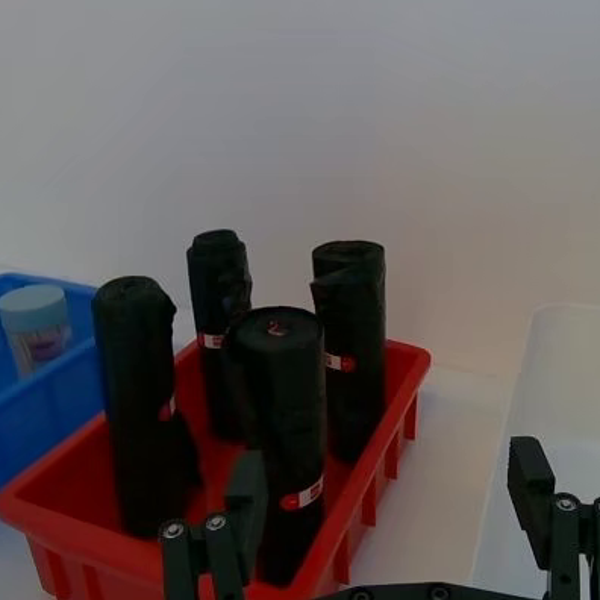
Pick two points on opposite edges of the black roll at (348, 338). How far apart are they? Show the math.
True size ≈ 15.6 cm
Edge pixels: (347, 241), (351, 461)
Size in the image = √((351 − 347)² + (461 − 241)²) = 220 px
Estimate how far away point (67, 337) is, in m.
0.506
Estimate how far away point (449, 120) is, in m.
0.479
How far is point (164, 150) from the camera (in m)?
0.588
